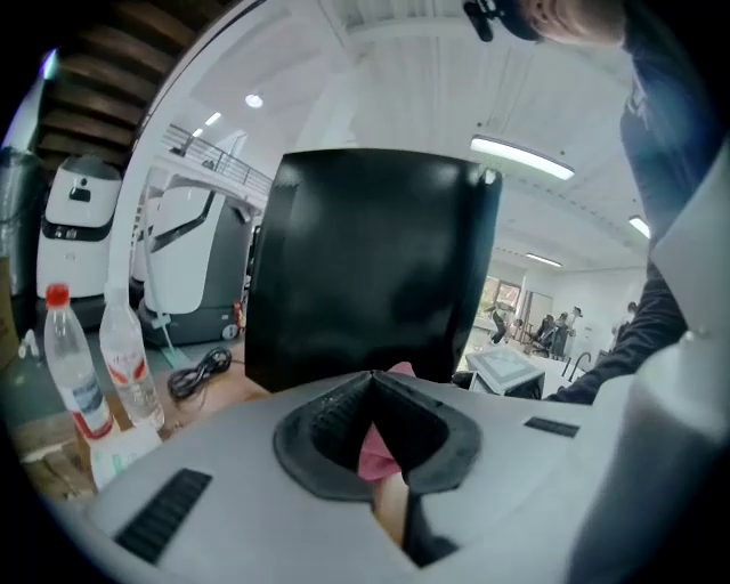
farther target (point (512, 191), point (354, 276)) ... point (512, 191)
point (266, 192)/point (325, 339) closer to camera ... point (325, 339)
point (424, 291) z-depth ... 21.6cm
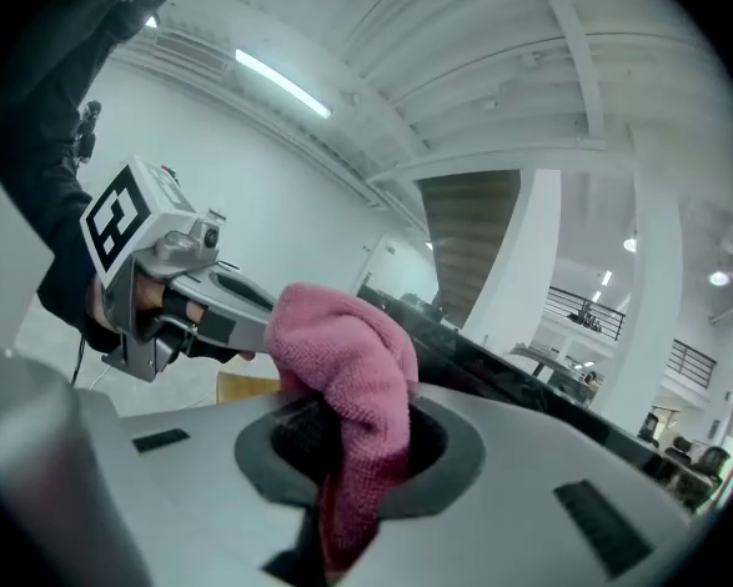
farther target (point (476, 237), point (475, 274)) ... point (475, 274)
point (235, 324)/point (249, 179) closer to camera ... point (235, 324)
point (204, 264) z-depth ... 12.7cm
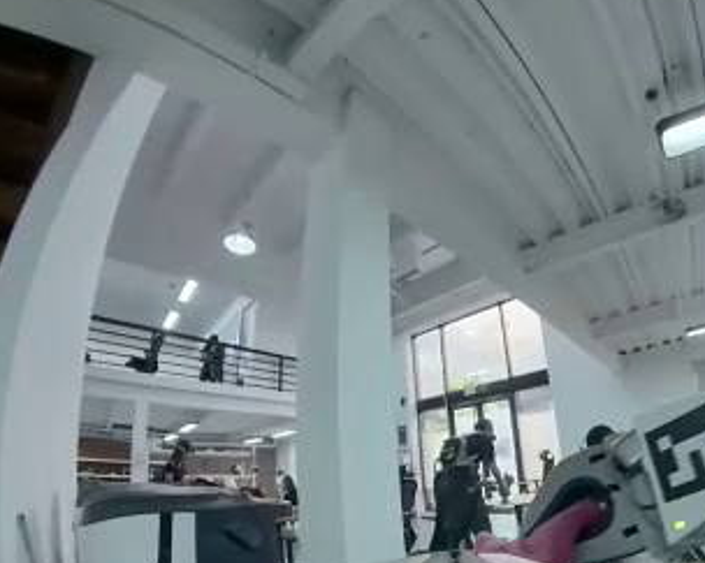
farther target (point (555, 485), point (564, 522)) ... point (555, 485)
point (214, 513)/point (567, 156) closer to camera ... point (214, 513)
point (131, 388) z-depth ... 533.1cm
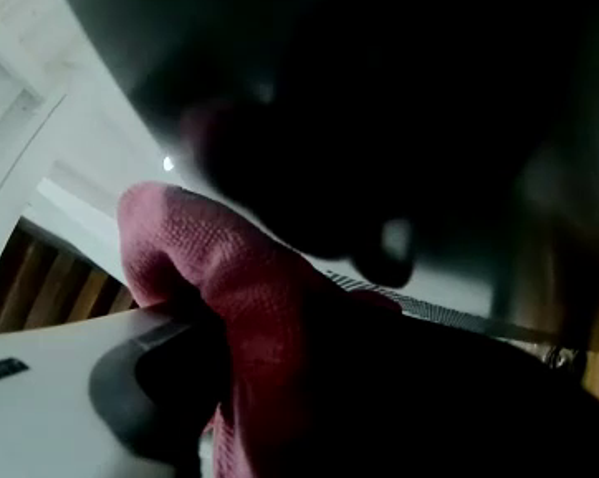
farther target (point (48, 164), point (47, 230)) ... point (47, 230)
point (68, 298)/point (53, 105) closer to camera ... point (53, 105)
point (55, 109) z-depth ... 83.0cm
